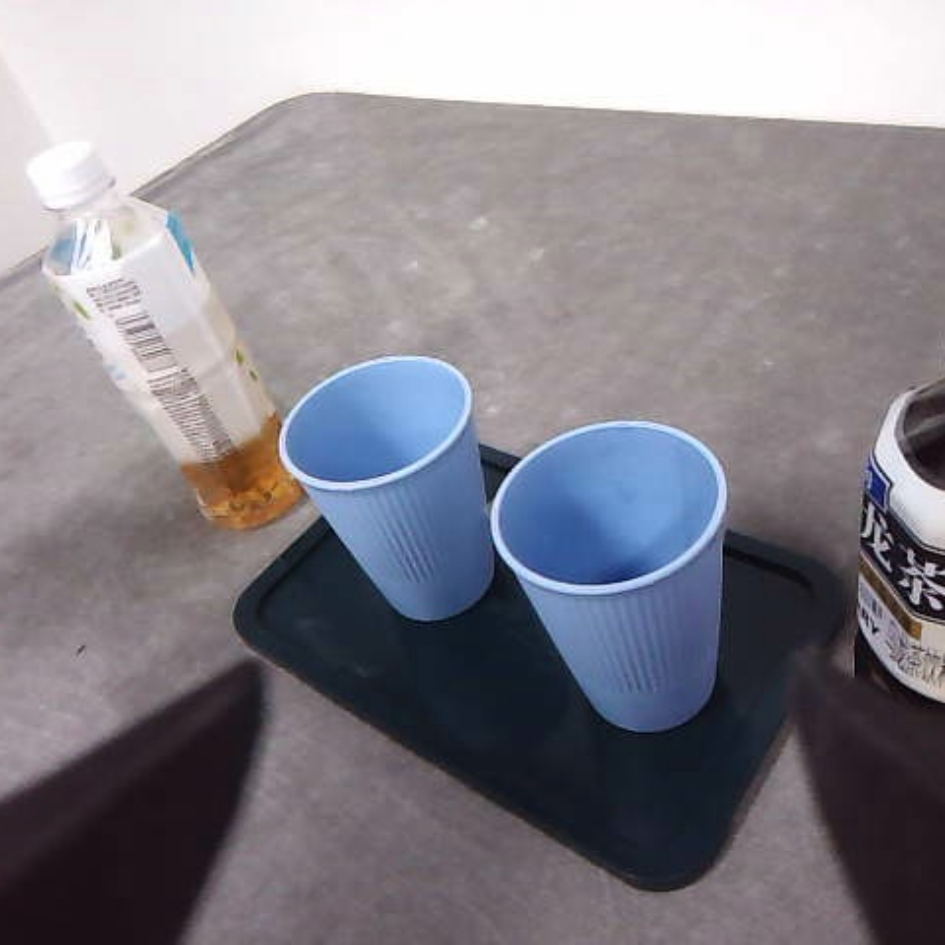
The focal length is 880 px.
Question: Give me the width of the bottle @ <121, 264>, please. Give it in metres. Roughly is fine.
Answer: 0.06 metres

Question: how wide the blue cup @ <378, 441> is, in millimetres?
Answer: 67 millimetres

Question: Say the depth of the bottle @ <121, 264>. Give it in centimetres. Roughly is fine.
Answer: 38 centimetres

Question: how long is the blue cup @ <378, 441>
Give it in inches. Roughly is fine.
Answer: 5 inches

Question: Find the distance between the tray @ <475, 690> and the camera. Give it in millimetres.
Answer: 389 millimetres

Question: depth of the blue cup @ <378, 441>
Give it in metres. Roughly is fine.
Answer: 0.40 metres

